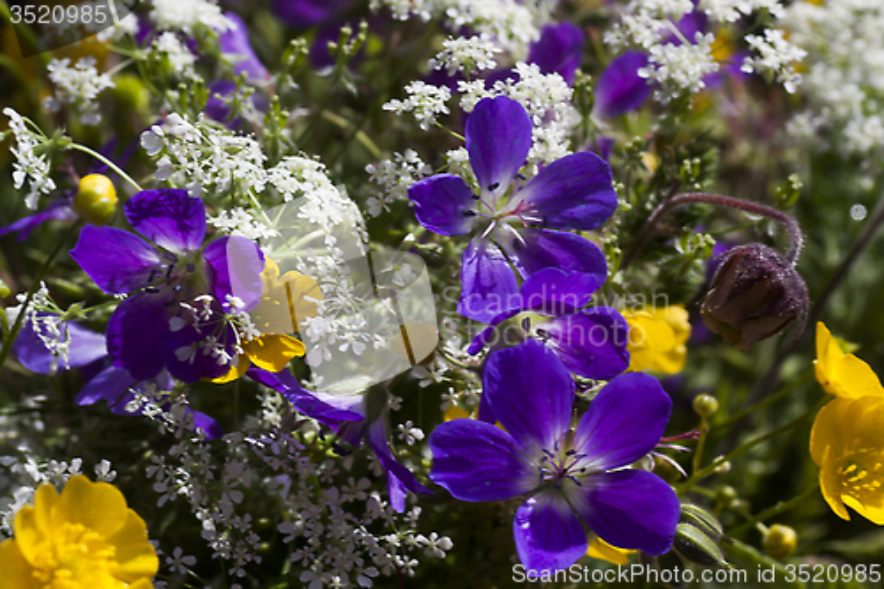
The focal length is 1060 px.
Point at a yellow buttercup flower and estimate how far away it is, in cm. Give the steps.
Location: (276, 321)
Opposite edges: (236, 379), (301, 275)
Span in the image = √((301 − 236)² + (379 − 275)²) = 123 px
Real span ≈ 1.4 cm
Distance from the camera = focal length × real span / span in the image = 1060 × 1.4 / 123 = 12.1 cm
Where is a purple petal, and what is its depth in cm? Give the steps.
Location: (310, 398)
Opposite edges: (248, 370), (359, 420)
Span in the image = √((359 − 248)² + (420 − 370)²) = 122 px
Real span ≈ 1.4 cm
Distance from the camera = focal length × real span / span in the image = 1060 × 1.4 / 122 = 12.2 cm
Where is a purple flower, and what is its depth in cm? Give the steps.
Location: (563, 458)
Opposite edges: (442, 423), (678, 515)
Span in the image = √((678 − 442)² + (515 − 423)²) = 253 px
Real span ≈ 2.9 cm
Distance from the camera = focal length × real span / span in the image = 1060 × 2.9 / 253 = 12.2 cm
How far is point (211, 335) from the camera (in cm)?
11.9
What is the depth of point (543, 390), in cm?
12.0
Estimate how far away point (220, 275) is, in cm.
11.9
